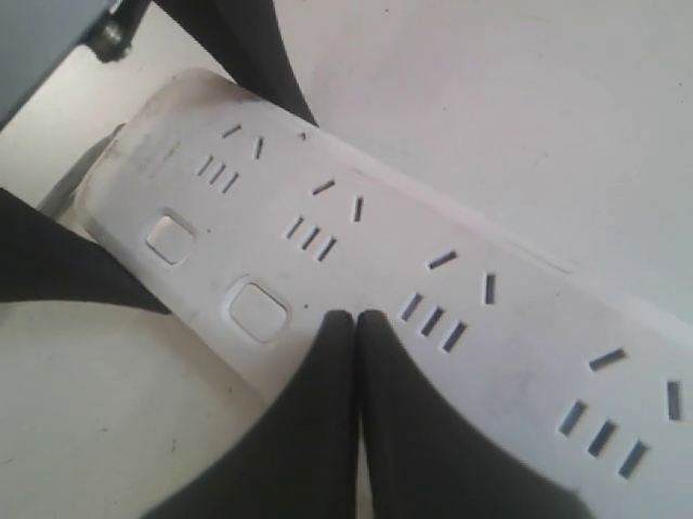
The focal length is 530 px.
For this image, determine the depth of the small rounded button at (258, 313). [mm] Roughly is fine.
Answer:
Roughly 130 millimetres from the viewpoint.
Is the surface at (643, 364) nearer the camera than the surface at (199, 404) is? True or false?
Answer:
True.
How far does the camera sit from the surface at (303, 227) (mm)? Roughly is fine.
Answer:
135 millimetres.
Which is farther from the spot the photo was taken from, the surface at (508, 429) or the surface at (417, 223)?
Answer:
The surface at (417, 223) is deeper.
the surface at (583, 340) further than 54 millimetres from cam
True or false?
Answer:
True.
